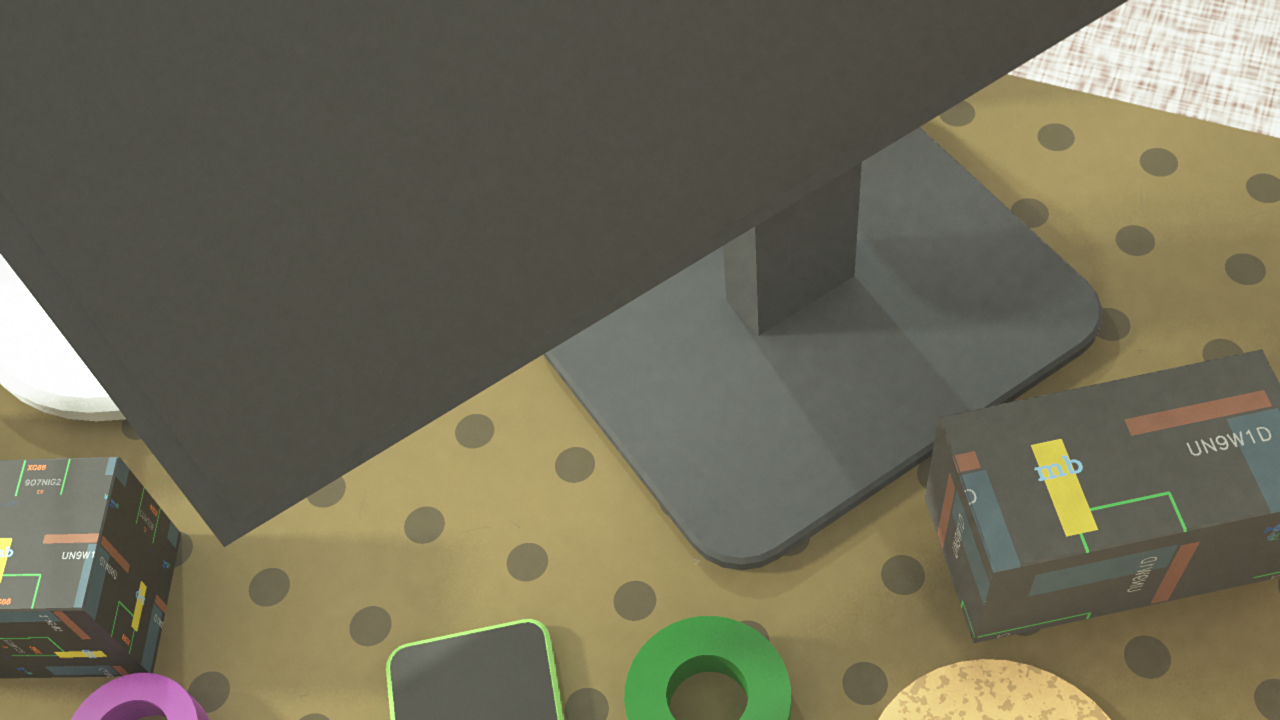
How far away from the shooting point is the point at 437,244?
471mm

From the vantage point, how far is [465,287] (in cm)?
49.6

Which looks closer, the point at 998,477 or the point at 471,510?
the point at 998,477

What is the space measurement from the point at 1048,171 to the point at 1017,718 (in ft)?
0.911

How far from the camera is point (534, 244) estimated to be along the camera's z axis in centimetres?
50.1

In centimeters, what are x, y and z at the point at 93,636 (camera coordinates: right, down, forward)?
(-21.4, 10.8, 57.5)

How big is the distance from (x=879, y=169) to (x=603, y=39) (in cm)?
29.1

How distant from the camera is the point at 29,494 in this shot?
22.86 inches

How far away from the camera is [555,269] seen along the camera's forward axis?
51.9 cm

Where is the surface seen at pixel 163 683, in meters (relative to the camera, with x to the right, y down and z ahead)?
(-0.192, 0.130, 0.590)

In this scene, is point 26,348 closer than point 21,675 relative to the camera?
No

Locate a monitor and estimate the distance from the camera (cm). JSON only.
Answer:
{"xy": [517, 207], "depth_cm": 48.2}

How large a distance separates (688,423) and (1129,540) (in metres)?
0.196

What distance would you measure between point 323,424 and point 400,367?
3.3 cm

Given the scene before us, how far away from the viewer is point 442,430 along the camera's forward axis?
66.4 cm

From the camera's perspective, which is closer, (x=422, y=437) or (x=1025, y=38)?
(x=1025, y=38)

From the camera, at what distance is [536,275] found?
1.688 feet

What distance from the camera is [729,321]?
67.1 cm
